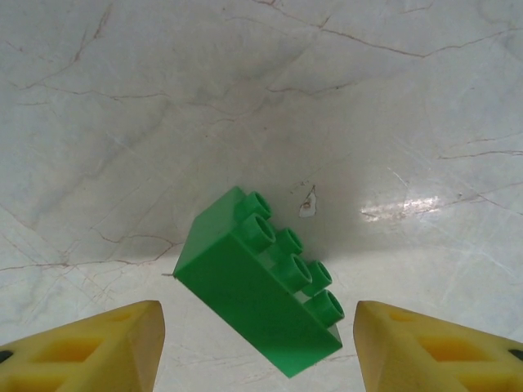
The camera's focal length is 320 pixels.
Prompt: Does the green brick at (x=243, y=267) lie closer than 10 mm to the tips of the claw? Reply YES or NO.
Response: NO

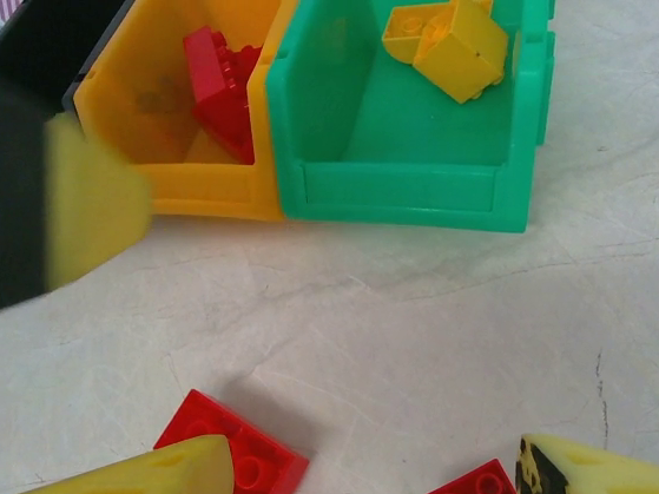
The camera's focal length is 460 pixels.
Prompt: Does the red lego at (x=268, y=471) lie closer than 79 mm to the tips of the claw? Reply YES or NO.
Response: NO

